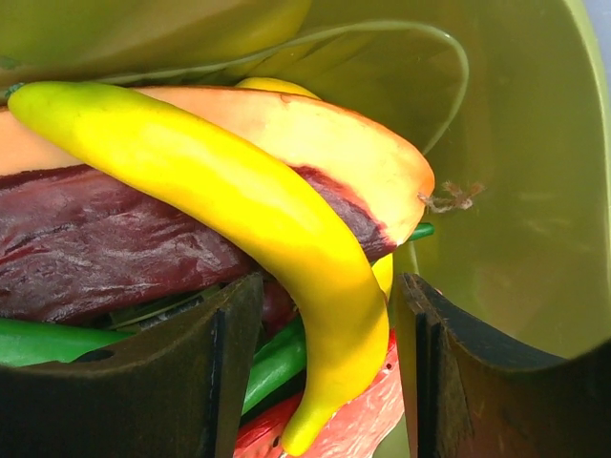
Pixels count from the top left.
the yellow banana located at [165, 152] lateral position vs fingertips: left by 4cm
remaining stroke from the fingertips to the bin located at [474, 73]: 7cm
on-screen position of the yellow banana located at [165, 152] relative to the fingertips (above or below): above
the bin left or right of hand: right
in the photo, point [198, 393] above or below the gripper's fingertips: below
